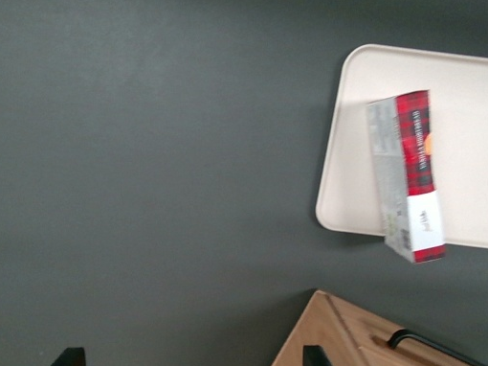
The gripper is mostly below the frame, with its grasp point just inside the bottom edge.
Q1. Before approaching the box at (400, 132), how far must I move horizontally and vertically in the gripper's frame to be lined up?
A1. Shift 22.8 cm right and 11.9 cm up.

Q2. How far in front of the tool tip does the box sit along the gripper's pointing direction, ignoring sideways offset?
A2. Approx. 29.4 cm.

